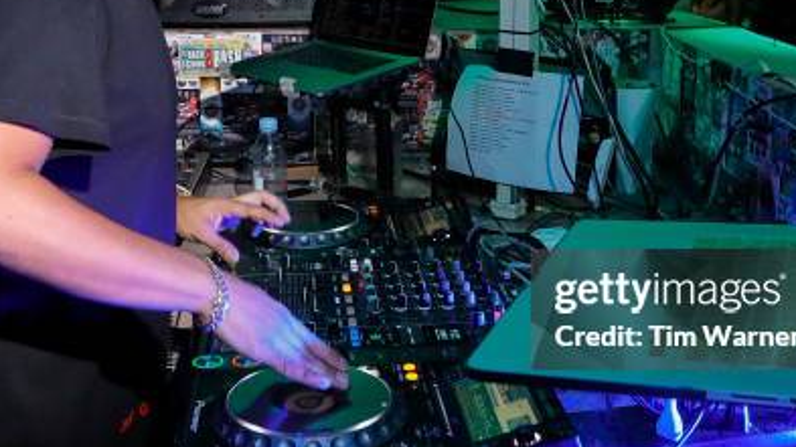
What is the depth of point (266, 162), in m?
2.32
